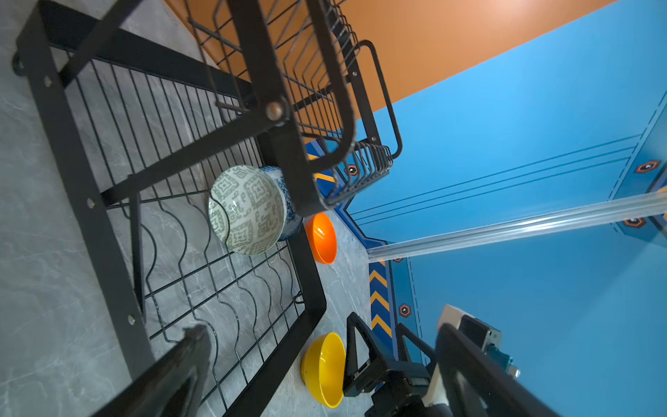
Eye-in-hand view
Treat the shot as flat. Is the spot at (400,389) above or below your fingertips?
below

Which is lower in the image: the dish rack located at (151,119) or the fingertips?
the fingertips

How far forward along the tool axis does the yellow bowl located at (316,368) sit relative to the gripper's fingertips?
about 18.5 cm

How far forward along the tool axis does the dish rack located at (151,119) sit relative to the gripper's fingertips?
about 25.9 cm

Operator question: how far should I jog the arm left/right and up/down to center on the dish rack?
22.1 cm to the left, then 4.4 cm up

